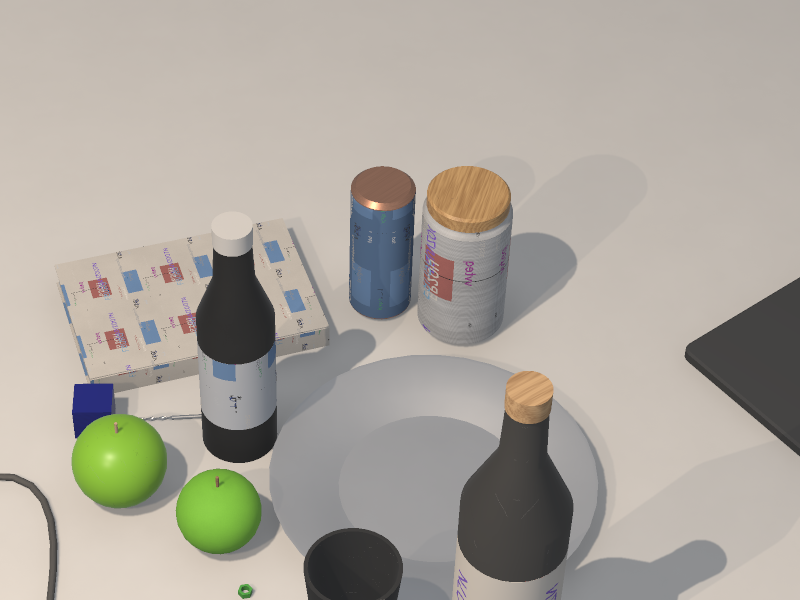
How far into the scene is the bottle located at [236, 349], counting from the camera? about 1.54 m
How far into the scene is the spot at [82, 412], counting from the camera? about 1.63 m
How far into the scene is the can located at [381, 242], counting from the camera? about 1.68 m
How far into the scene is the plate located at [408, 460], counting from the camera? about 1.64 m
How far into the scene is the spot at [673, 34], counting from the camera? about 2.04 m
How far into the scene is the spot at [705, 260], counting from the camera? about 1.81 m
